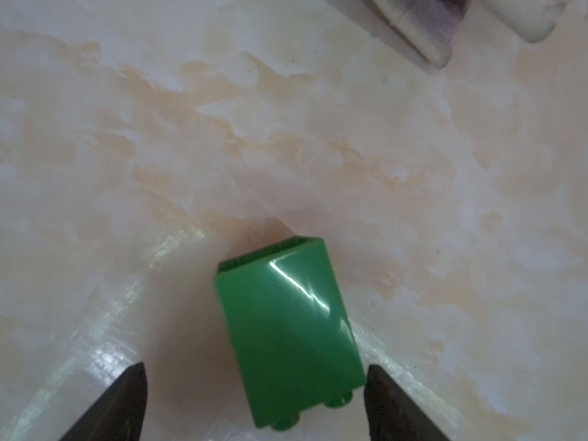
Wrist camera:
Input: how about the green brick at (285, 329), up or down from the tool axis in the gripper cam?
Output: To line up on the green brick at (285, 329), the camera view shows the gripper should go up.
